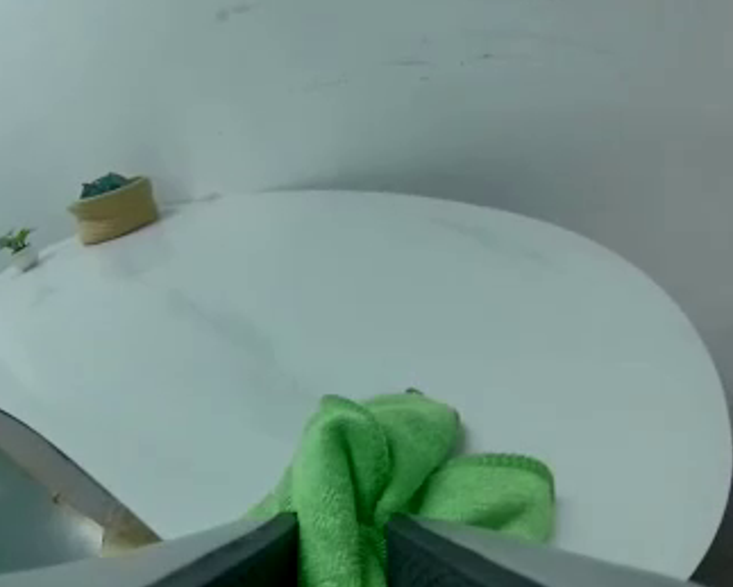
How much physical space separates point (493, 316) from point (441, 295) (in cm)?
4.4

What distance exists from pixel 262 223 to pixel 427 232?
9.14 inches

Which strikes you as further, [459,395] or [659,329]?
[659,329]

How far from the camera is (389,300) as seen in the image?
0.846 ft

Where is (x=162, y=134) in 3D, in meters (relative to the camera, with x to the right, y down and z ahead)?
(-0.407, -0.338, 0.613)

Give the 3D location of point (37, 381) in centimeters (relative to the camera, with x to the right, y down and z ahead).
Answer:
(-28.2, 6.5, 21.1)

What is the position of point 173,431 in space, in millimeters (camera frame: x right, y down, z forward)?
(-109, 75, 163)

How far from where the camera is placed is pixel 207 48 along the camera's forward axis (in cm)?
50.6

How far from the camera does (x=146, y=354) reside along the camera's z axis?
0.749 ft

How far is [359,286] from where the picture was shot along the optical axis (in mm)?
279

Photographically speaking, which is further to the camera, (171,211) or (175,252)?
(171,211)

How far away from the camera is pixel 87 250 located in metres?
0.544

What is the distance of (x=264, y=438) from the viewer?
158 mm

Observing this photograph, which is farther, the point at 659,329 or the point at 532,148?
the point at 532,148

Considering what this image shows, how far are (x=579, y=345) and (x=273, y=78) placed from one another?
57.3cm

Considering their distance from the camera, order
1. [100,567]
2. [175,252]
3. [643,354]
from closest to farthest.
[100,567]
[643,354]
[175,252]

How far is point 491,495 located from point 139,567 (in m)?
0.112

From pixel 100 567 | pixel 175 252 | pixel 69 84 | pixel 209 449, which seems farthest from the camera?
pixel 69 84

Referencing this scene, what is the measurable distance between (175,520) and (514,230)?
14.85 inches

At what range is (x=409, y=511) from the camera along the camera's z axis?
0.346 ft

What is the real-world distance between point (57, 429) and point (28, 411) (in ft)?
0.181

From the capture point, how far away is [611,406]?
153mm

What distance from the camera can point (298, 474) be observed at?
98 millimetres
